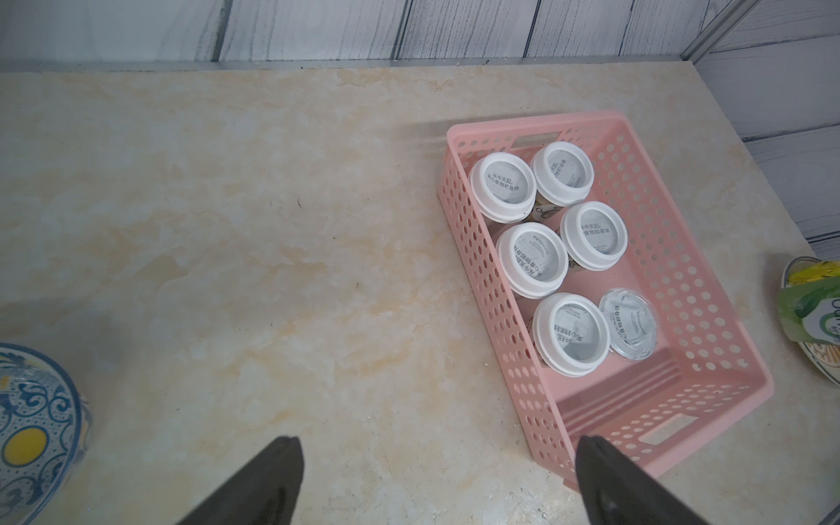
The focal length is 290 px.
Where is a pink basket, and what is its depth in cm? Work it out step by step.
Location: (660, 403)
Endpoints: (486, 326), (699, 248)
Size in the image = sqrt((699 - 486)**2 + (326 - 248)**2) = 227 px
Physical size ~ 25.3 cm
Distance from the camera = focal length * physical size / size in the image = 290 * 25.3 / 227 = 32.3 cm
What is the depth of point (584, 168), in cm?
32.7
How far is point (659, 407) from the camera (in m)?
0.318
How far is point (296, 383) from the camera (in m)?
0.265
